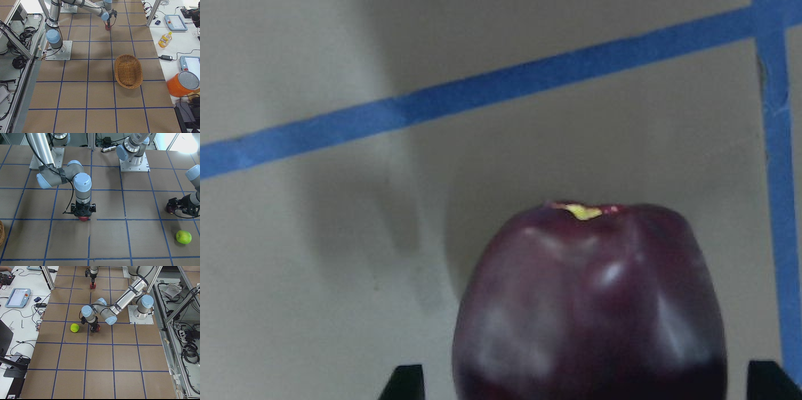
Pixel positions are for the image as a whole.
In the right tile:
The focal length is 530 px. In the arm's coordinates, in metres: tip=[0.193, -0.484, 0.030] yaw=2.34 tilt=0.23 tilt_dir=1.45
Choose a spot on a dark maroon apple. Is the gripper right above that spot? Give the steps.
Dark maroon apple: pixel (589, 320)
Spot straight below the gripper: (582, 374)
Gap right in the image: about -0.001 m
Gap up in the image: about 0.026 m
Image right, in the arm's axes = (cos(yaw), sin(yaw)) = (cos(2.34), sin(2.34)) = (-0.696, 0.718)
Image up, in the arm's axes = (-sin(yaw), cos(yaw)) = (-0.718, -0.696)
Move = gap right * image right + gap up * image up = -0.001 * (-0.696, 0.718) + 0.026 * (-0.718, -0.696) = (-0.018, -0.019) m
Target = tip + move = (0.193, -0.484) + (-0.018, -0.019) = (0.175, -0.503) m
Distance to move = sqrt((-0.018)^2 + (-0.019)^2) = 0.026 m
Lined up (within 0.02 m)? 0.026 >= 0.02, so no
